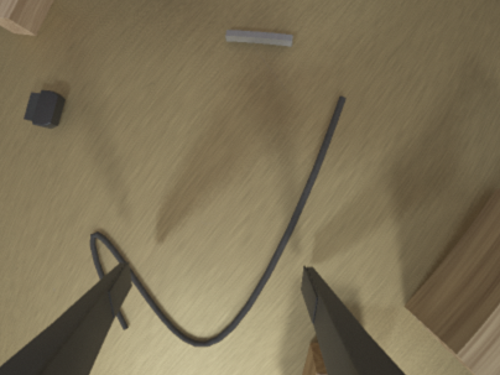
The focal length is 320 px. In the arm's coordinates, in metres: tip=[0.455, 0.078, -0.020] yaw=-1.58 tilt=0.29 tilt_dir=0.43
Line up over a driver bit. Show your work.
Driver bit: at (259, 37)
Where the gripper would land: (222, 268)
Gap right in the picture: about 0.020 m
Gap up in the picture: about 0.135 m
Picture right, in the arm's axes = (cos(yaw), sin(yaw)) = (cos(-1.58), sin(-1.58)) = (-0.009, -1.000)
Picture up, in the arm's axes = (-sin(yaw), cos(yaw)) = (1.000, -0.009)
Move = gap right * picture right + gap up * picture up = 0.020 * (-0.009, -1.000) + 0.135 * (1.000, -0.009) = (0.135, -0.021) m
New position = tip + move = (0.455, 0.078) + (0.135, -0.021) = (0.590, 0.057) m
Length of the move = sqrt(0.135^2 + (-0.021)^2) = 0.137 m
Lined up already (within 0.02 m)? 0.137 >= 0.02, so no
